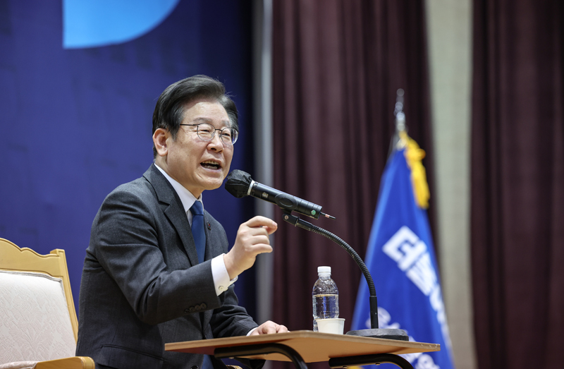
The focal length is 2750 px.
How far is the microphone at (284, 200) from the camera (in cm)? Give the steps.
Edge pixels: (230, 172), (334, 219)
Real size across the view ≈ 26.1 cm
Apparent size = √((334 - 230)² + (219 - 172)²) = 114 px
Distance = focal length × real size / apparent size = 2750 × 26.1 / 114 = 629.6 cm
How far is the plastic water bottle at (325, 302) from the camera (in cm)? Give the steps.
Edge pixels: (328, 266), (314, 330)
Real size across the view ≈ 16.5 cm
Apparent size = √((328 - 314)² + (330 - 266)²) = 66 px
Distance = focal length × real size / apparent size = 2750 × 16.5 / 66 = 687.5 cm
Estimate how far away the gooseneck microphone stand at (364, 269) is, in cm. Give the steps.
Edge pixels: (284, 211), (406, 340)
Real size across the view ≈ 40.6 cm
Apparent size = √((406 - 284)² + (340 - 211)²) = 178 px
Distance = focal length × real size / apparent size = 2750 × 40.6 / 178 = 627.2 cm
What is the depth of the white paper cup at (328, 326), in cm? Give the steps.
Edge pixels: (315, 320), (344, 323)
Real size across the view ≈ 6.4 cm
Apparent size = √((344 - 315)² + (323 - 320)²) = 29 px
Distance = focal length × real size / apparent size = 2750 × 6.4 / 29 = 606.9 cm
